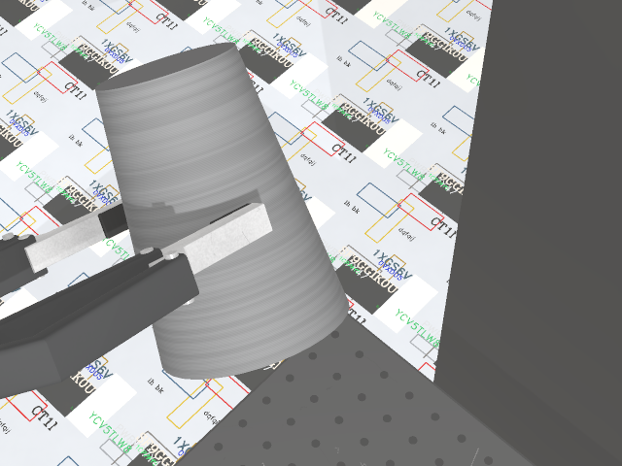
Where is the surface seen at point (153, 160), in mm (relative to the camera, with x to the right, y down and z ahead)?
(-57, -26, 437)

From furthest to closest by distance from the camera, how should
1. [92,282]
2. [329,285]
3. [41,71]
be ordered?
[41,71] > [329,285] > [92,282]

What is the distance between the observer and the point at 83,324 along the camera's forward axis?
0.358m

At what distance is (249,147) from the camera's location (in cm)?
44.3

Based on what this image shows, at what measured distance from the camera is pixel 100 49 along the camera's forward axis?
2.052 meters

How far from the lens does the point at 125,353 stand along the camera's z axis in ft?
5.729

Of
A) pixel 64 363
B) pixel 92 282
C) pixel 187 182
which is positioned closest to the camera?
pixel 64 363

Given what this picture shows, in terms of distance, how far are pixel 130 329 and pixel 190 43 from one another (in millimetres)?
1729

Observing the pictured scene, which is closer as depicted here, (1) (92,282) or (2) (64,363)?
(2) (64,363)

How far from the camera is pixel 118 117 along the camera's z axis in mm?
440

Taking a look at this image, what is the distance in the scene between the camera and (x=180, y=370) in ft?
1.516

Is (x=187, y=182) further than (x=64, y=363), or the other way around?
(x=187, y=182)

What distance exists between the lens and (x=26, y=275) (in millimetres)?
471

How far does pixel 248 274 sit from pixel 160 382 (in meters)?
1.307

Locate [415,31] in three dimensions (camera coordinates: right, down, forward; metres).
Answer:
(0.177, -0.342, 2.061)

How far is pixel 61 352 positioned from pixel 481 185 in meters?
0.472

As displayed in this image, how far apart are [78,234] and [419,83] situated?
156.3 cm

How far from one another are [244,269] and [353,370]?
0.271 m

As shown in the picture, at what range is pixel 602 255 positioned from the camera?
73.5 centimetres

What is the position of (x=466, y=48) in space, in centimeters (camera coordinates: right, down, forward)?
(26.0, -31.1, 204.0)

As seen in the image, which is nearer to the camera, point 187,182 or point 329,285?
point 187,182

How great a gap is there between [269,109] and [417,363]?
20.08 inches

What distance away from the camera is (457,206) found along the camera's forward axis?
187.1cm
